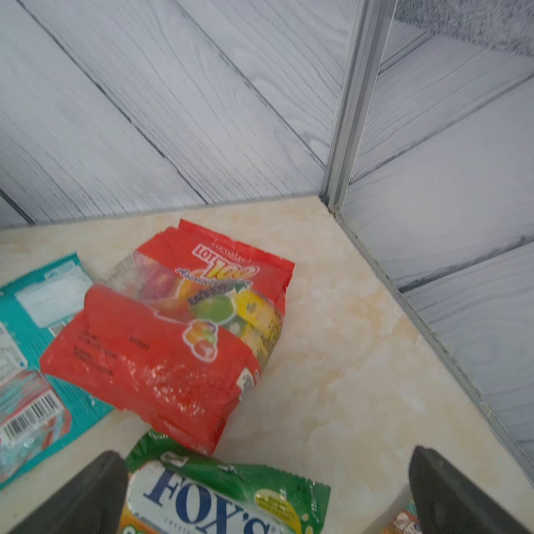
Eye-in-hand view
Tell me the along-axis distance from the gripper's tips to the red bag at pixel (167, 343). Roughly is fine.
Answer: Around 9cm forward.
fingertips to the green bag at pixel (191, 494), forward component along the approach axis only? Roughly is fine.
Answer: I'd say 5cm.
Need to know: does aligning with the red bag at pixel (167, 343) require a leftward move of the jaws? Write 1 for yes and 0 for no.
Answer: 1
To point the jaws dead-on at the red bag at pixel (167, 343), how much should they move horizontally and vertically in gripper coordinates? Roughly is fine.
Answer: Aligning the claw with the red bag at pixel (167, 343) in gripper coordinates takes 7cm to the left and 3cm down.
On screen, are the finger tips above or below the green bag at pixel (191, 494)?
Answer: The finger tips appear above the green bag at pixel (191, 494) in the photo.
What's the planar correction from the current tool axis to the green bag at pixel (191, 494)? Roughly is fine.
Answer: 5cm to the left and 10cm down to line up with the green bag at pixel (191, 494).
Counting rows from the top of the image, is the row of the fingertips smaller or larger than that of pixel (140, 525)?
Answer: The row number is smaller for the fingertips.
